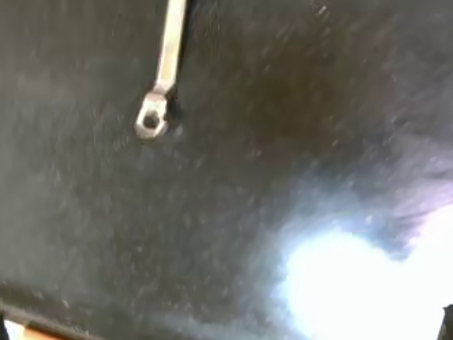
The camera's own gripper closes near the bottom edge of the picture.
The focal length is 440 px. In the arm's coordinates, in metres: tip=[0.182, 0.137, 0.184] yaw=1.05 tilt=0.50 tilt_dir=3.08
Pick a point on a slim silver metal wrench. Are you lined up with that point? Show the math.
Slim silver metal wrench: pixel (173, 22)
Going straight down, the gripper lands at: (300, 227)
Error right in the image ≈ -0.080 m
Error up in the image ≈ 0.126 m
Image right, in the arm's axes = (cos(yaw), sin(yaw)) = (cos(1.05), sin(1.05)) = (0.498, 0.867)
Image up, in the arm's axes = (-sin(yaw), cos(yaw)) = (-0.867, 0.498)
Move = error right · image right + error up · image up = -0.080 · (0.498, 0.867) + 0.126 · (-0.867, 0.498) = (-0.149, -0.007) m
Target = tip + move = (0.182, 0.137) + (-0.149, -0.007) = (0.033, 0.130) m
Distance to move = √((-0.149)² + (-0.007)²) = 0.149 m
Lined up (within 0.02 m)? 0.149 ≥ 0.02, so no
